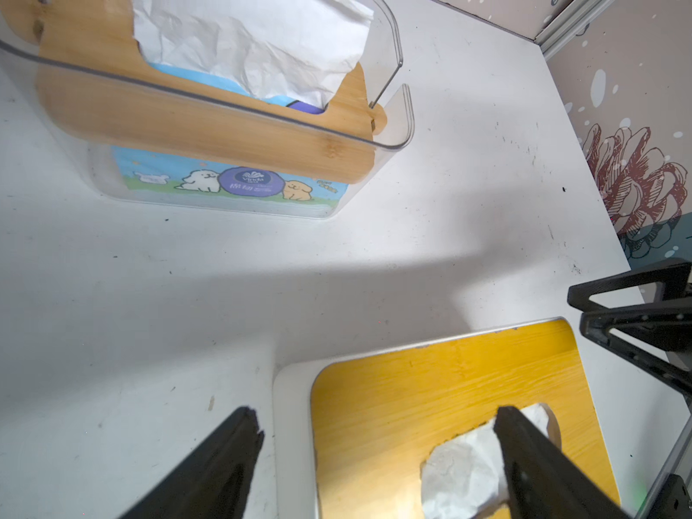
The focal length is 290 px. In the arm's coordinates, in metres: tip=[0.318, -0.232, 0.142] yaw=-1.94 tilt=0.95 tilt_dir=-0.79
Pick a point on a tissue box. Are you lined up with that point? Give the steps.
Tissue box: pixel (163, 137)
Spot straight below the gripper: (337, 408)
Error right in the picture ≈ -0.088 m
Error up in the picture ≈ 0.115 m
Picture right, in the arm's axes = (cos(yaw), sin(yaw)) = (cos(-1.94), sin(-1.94)) = (-0.361, -0.933)
Picture up, in the arm's axes = (-sin(yaw), cos(yaw)) = (0.933, -0.361)
Move = error right × picture right + error up × picture up = -0.088 × (-0.361, -0.933) + 0.115 × (0.933, -0.361) = (0.139, 0.041) m
Goal = tip + move = (0.318, -0.232) + (0.139, 0.041) = (0.457, -0.191) m
Distance to move = √(0.139² + 0.041²) = 0.145 m
Lined up (within 0.02 m)? 0.145 ≥ 0.02, so no
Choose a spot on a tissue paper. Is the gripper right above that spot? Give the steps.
Tissue paper: pixel (287, 47)
Spot straight below the gripper: (337, 408)
Error right in the picture ≈ -0.042 m
Error up in the picture ≈ 0.168 m
Picture right, in the arm's axes = (cos(yaw), sin(yaw)) = (cos(-1.94), sin(-1.94)) = (-0.361, -0.933)
Picture up, in the arm's axes = (-sin(yaw), cos(yaw)) = (0.933, -0.361)
Move = error right × picture right + error up × picture up = -0.042 × (-0.361, -0.933) + 0.168 × (0.933, -0.361) = (0.172, -0.021) m
Goal = tip + move = (0.318, -0.232) + (0.172, -0.021) = (0.490, -0.253) m
Distance to move = √(0.172² + (-0.021)²) = 0.173 m
Lined up (within 0.02 m)? 0.173 ≥ 0.02, so no
